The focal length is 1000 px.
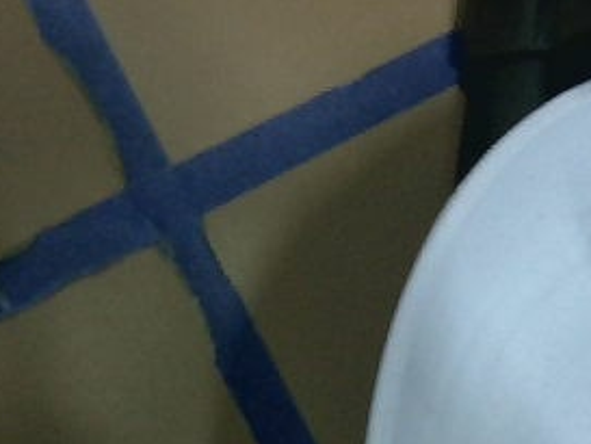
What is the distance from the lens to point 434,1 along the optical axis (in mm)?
204

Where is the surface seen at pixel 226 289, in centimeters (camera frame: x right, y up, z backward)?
(-1.2, -1.2, -17.9)

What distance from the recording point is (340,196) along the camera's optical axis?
19.1 cm

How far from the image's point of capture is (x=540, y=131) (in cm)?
16.8

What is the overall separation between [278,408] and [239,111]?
2.13 inches

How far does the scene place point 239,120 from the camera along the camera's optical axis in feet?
0.604

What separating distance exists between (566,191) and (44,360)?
0.094 meters

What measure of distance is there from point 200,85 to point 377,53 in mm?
37

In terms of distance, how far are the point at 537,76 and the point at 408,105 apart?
0.026m

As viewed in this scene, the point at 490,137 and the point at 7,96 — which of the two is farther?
the point at 490,137

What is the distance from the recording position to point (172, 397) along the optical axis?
174 millimetres

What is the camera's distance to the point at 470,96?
0.671 ft

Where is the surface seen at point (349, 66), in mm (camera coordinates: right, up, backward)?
(11, 30, -195)

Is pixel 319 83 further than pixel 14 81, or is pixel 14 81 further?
pixel 319 83

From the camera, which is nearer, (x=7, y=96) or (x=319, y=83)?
(x=7, y=96)

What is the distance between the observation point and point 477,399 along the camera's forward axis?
0.562 feet

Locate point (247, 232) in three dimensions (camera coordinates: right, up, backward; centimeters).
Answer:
(-0.8, -0.2, -18.2)

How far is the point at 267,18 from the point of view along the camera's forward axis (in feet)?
0.621

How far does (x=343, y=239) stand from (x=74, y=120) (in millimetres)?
53

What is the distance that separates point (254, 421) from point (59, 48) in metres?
0.072

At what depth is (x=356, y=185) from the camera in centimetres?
19.2
